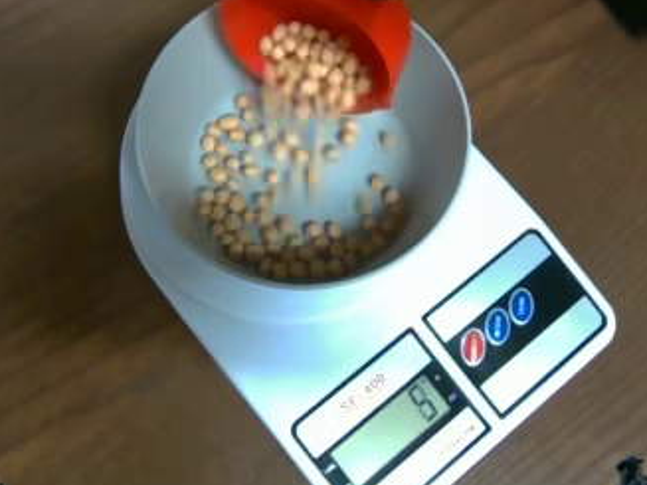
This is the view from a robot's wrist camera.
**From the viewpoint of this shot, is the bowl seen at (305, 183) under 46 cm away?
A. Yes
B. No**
A.

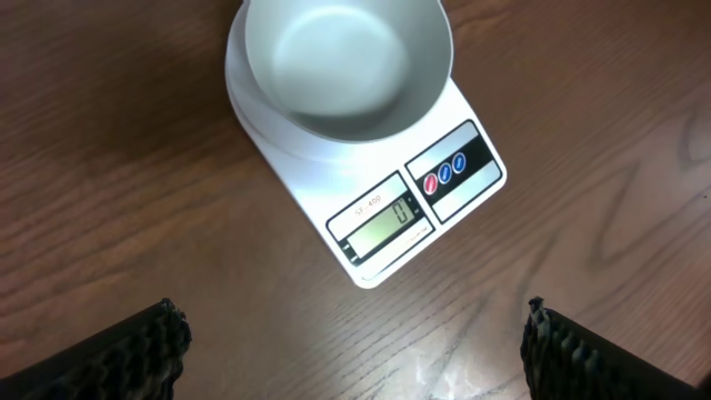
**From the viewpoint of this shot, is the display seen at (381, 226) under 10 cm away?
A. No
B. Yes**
A.

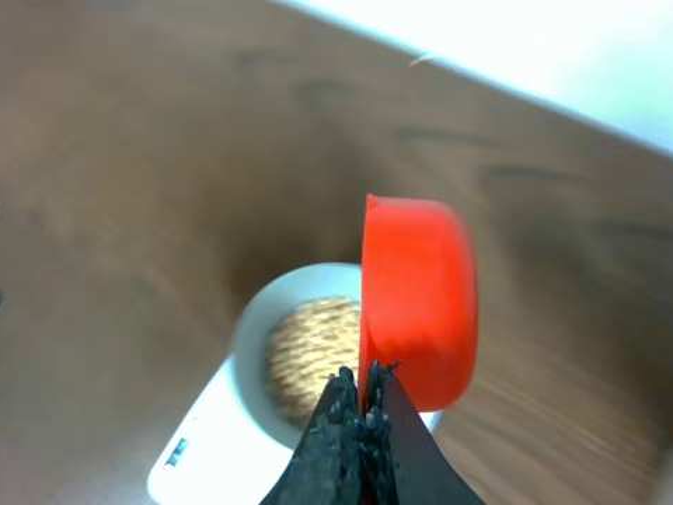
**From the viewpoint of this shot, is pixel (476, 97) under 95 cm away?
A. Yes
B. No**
A.

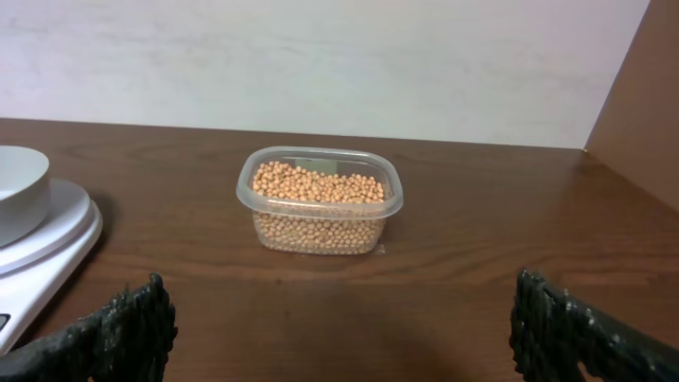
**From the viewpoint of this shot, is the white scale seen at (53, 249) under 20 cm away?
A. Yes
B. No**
B.

